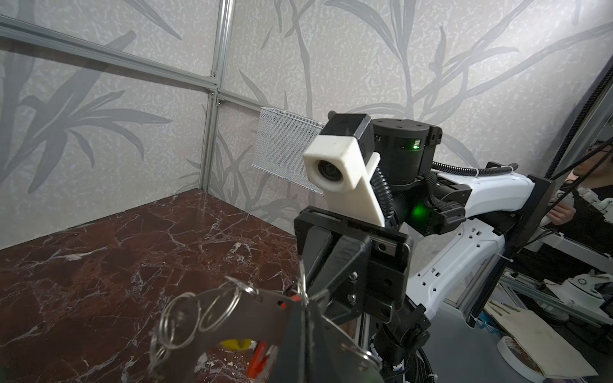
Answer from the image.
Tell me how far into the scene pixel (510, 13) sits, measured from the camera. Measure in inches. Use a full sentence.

The image puts pixel (510, 13) at a depth of 20.2in.

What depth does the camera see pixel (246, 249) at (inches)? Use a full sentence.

Seen from the camera, pixel (246, 249) lies at a depth of 25.1in.

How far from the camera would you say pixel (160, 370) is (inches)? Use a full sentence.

Pixel (160, 370) sits 3.9in from the camera.

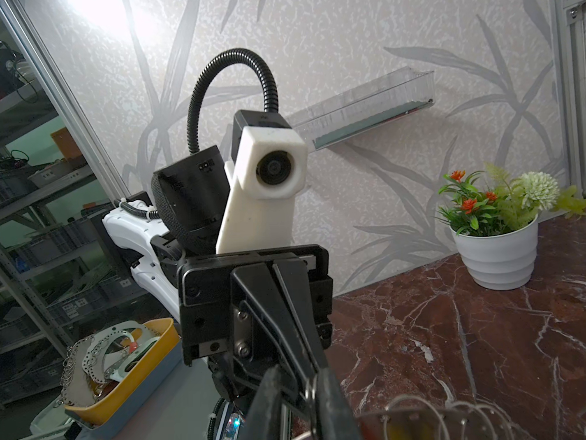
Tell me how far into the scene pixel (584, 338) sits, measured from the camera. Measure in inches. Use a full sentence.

The image puts pixel (584, 338) at a depth of 14.5in.

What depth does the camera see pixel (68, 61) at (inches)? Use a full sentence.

Seen from the camera, pixel (68, 61) lies at a depth of 24.5in.

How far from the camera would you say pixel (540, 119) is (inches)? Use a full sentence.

Pixel (540, 119) sits 24.4in from the camera.

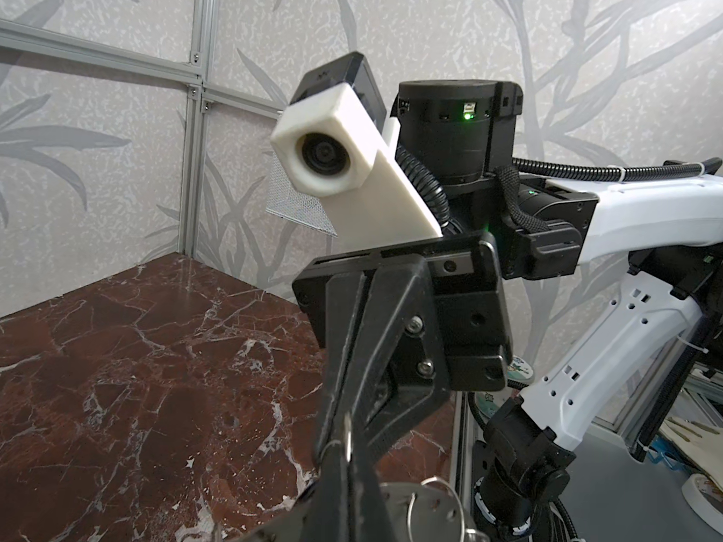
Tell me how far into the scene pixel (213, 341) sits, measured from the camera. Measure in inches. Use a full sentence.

The image puts pixel (213, 341) at a depth of 24.8in.

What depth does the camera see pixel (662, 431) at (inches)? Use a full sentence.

Seen from the camera, pixel (662, 431) lies at a depth of 28.0in.

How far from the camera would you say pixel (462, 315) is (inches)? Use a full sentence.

Pixel (462, 315) sits 7.0in from the camera.

